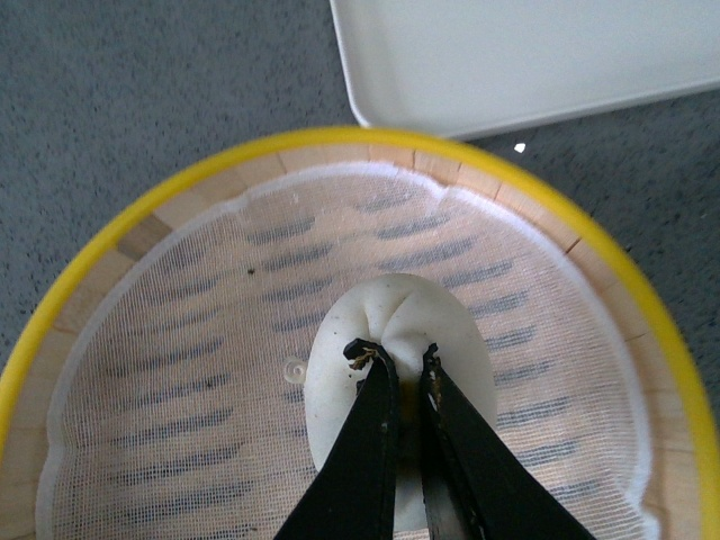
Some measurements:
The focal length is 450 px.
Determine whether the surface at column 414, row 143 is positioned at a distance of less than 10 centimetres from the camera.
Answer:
No
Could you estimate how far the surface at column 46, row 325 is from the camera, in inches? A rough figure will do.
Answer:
Around 6 inches
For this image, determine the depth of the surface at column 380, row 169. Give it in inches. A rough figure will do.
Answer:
Around 7 inches
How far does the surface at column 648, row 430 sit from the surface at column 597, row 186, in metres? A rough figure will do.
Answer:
Around 0.12 metres
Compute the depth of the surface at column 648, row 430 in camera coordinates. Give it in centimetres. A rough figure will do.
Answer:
Around 14 centimetres
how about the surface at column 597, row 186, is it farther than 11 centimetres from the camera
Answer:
Yes
